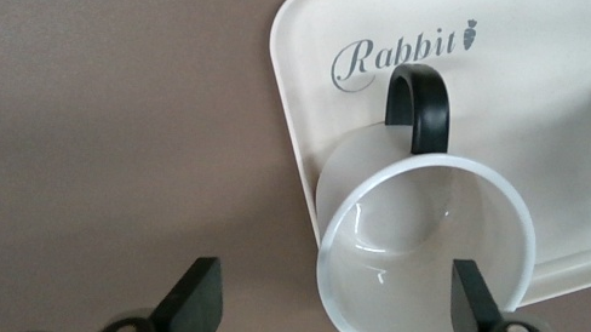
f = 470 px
How far in the gripper's pointing direction does the tray near x=532, y=49 lie beyond the fingertips, in millimeters?
Answer:
121mm
In the gripper's own coordinates, how far up or down is the tray near x=532, y=49 from its approach axis, in millimeters?
Answer:
90mm up
I need to center on the tray near x=532, y=49. Shift left or right?
Answer:
right
